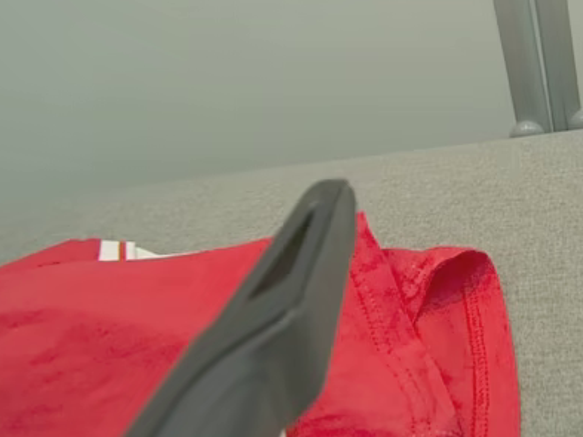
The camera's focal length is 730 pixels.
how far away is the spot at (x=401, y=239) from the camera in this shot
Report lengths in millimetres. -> Around 391 mm.
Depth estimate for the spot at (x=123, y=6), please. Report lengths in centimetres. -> It's roughly 84.0 cm from the lens.
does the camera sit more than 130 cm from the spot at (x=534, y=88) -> No
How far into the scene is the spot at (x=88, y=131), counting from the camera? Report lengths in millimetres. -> About 948 mm from the camera.
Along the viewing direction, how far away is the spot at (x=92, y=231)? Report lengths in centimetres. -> The spot at (x=92, y=231) sits about 52.4 cm away.
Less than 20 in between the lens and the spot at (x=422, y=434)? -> Yes
